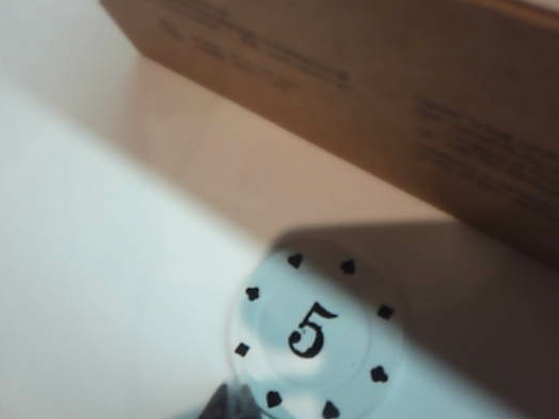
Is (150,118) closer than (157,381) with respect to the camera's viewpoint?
No

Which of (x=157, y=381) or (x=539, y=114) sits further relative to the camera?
(x=157, y=381)

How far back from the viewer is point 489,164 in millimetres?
75

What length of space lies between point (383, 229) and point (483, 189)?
2.8 centimetres

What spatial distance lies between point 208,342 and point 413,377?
0.149ft

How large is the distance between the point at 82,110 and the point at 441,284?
11.0 centimetres

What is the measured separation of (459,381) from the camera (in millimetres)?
96

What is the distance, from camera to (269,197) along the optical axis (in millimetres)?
118

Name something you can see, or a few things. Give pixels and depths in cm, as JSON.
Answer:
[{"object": "chip", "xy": [311, 334], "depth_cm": 10.6}, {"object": "rectangular box", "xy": [412, 106], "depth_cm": 7.3}]

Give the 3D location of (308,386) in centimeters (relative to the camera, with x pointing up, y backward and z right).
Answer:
(-3.8, -10.3, 0.6)

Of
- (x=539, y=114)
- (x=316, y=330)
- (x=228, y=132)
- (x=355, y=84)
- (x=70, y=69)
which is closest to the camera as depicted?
(x=539, y=114)

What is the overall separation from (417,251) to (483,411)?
0.107ft

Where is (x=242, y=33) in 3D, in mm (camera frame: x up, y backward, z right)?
(32, -87, -7)

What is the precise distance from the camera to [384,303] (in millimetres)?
104

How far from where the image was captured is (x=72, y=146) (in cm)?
13.9

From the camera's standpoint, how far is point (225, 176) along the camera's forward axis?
0.405ft

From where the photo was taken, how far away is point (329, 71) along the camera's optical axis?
0.259ft

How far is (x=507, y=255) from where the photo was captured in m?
0.100
